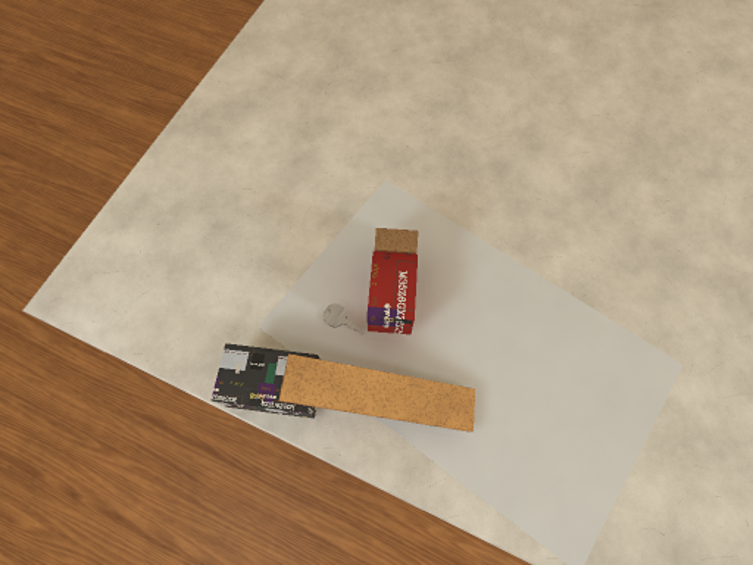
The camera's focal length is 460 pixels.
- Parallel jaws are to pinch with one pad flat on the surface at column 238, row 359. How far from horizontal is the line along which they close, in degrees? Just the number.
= 90
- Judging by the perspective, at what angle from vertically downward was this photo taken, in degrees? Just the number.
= 22
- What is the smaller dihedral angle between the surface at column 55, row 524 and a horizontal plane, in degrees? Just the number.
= 0
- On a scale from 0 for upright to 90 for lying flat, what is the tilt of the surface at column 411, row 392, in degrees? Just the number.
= 72
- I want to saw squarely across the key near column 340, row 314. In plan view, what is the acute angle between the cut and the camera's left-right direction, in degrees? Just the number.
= 56
